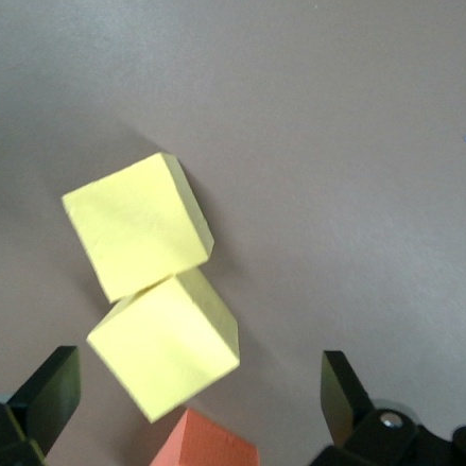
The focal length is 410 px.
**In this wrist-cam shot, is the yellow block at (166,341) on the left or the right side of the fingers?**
Left, as far as I can tell.

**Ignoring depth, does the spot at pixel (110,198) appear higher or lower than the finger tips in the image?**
In the image, the spot at pixel (110,198) appears higher than the finger tips.

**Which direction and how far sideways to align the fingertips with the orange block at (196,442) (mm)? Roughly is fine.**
I'd say 10 mm to the left.

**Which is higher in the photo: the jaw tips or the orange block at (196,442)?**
In the photo, the jaw tips appear higher than the orange block at (196,442).

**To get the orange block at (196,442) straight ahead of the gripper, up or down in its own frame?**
It's down in the gripper's frame.

